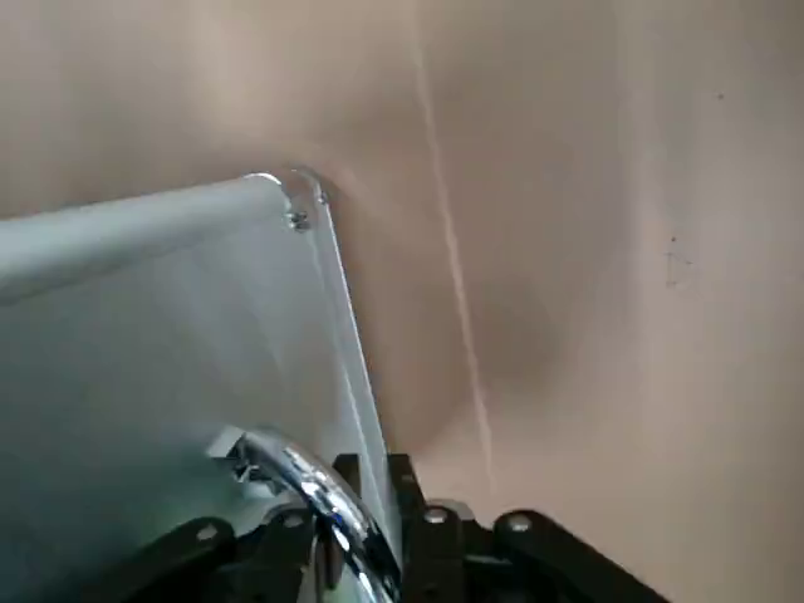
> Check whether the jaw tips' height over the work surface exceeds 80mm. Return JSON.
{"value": true}
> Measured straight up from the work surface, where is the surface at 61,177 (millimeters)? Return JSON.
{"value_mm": 0}
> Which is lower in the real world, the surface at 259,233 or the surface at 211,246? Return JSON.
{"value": "surface at 259,233"}
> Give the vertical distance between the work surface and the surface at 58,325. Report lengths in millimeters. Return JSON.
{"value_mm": 219}
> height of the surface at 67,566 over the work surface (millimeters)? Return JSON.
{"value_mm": 241}
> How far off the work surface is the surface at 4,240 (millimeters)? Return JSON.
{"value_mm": 219}
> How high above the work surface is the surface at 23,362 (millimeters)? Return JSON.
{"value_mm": 230}
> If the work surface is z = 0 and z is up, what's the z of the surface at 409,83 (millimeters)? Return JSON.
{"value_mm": 0}
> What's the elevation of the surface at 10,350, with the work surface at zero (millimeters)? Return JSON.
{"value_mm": 231}
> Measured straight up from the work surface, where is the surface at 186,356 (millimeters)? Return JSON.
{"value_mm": 187}
